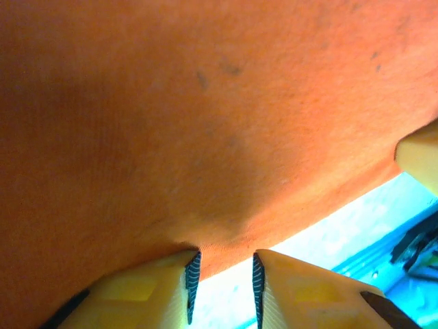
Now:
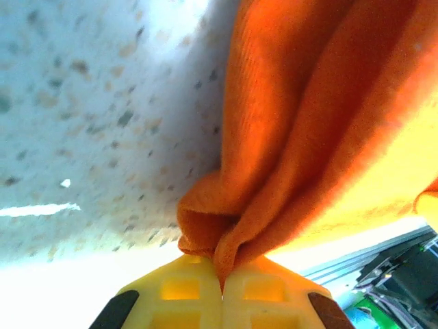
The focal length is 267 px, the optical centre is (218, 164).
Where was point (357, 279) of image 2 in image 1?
[390, 262]
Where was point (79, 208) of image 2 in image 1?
out of view
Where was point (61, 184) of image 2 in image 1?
out of view
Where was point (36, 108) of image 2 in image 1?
out of view
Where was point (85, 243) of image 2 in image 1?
out of view
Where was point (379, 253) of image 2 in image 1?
[406, 233]
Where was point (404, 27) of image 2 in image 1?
out of view
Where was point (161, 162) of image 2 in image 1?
out of view
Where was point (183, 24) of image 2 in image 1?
out of view
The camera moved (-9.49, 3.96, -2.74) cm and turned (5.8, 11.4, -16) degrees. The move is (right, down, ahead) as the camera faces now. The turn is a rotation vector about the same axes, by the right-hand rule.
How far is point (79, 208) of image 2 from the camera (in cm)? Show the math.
Match in image 1: out of view, so can't triangulate
Depth: about 6.7 cm
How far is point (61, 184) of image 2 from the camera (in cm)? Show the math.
Match in image 1: out of view, so can't triangulate
Depth: about 6.0 cm
